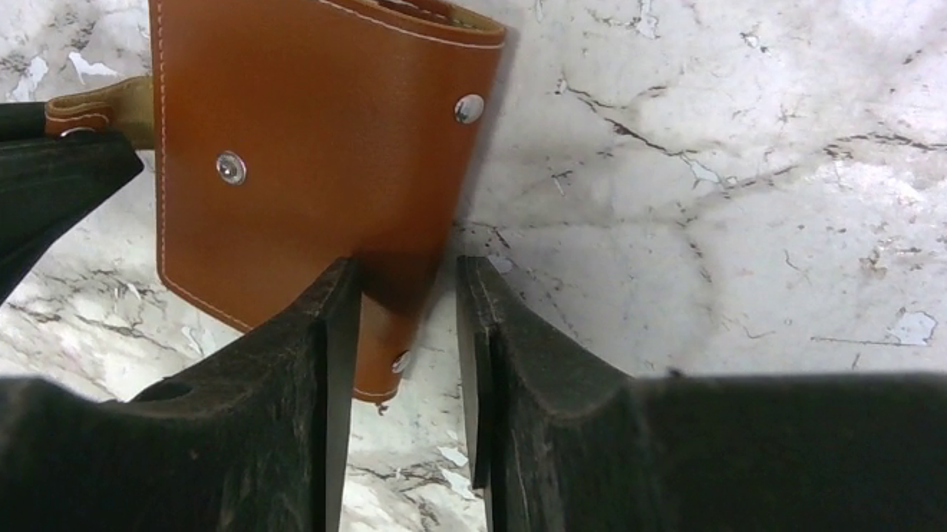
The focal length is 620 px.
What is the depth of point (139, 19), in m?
0.164
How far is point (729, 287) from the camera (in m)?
0.129
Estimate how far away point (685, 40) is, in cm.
11.5
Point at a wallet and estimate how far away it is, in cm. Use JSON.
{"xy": [306, 108], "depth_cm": 13.4}
